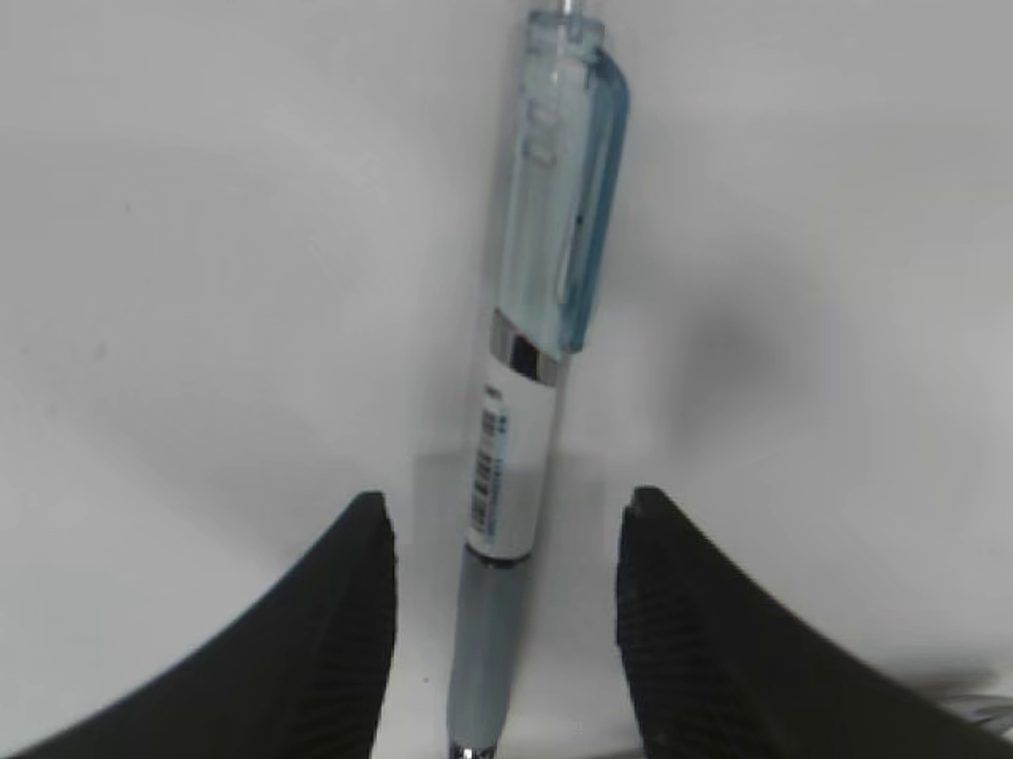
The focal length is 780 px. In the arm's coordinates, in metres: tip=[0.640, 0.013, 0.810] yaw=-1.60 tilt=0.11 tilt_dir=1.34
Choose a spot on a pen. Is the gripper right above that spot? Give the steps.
Pen: at (531, 364)
Where the gripper would land: (505, 491)
Error right in the picture ≈ 0.003 m
Error up in the picture ≈ 0.022 m
Picture right, in the arm's axes = (cos(yaw), sin(yaw)) = (cos(-1.60), sin(-1.60)) = (-0.029, -1.000)
Picture up, in the arm's axes = (-sin(yaw), cos(yaw)) = (1.000, -0.029)
Move = error right × picture right + error up × picture up = 0.003 × (-0.029, -1.000) + 0.022 × (1.000, -0.029) = (0.022, -0.004) m
Goal = tip + move = (0.640, 0.013) + (0.022, -0.004) = (0.662, 0.009) m
Length of the move = √(0.022² + (-0.004)²) = 0.022 m
Lined up (within 0.02 m)? 0.022 ≥ 0.02, so no
